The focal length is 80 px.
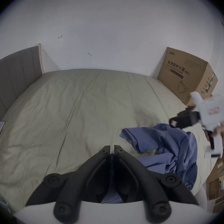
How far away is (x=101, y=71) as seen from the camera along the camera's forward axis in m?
0.79

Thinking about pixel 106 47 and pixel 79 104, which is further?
pixel 106 47

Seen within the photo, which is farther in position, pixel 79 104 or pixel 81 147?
pixel 79 104

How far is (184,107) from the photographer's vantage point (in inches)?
22.20

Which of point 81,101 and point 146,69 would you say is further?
point 146,69

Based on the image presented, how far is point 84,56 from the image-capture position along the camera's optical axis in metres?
0.73

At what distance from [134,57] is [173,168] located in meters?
1.02

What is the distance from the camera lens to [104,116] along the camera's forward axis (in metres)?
0.35

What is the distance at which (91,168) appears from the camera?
0.06 m

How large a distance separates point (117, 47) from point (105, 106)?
0.73 metres

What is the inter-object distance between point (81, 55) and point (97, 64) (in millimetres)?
196

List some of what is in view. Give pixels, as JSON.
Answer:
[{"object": "headboard", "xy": [1, 84]}]

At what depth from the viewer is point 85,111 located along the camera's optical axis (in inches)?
13.76

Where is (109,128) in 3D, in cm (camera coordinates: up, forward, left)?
(-6.1, 30.8, 1.1)

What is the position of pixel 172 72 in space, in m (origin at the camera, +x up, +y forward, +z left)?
(0.473, 0.743, -0.709)

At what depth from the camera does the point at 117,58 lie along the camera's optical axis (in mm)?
793

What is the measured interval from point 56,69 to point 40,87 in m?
0.44

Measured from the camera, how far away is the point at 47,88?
0.46 meters
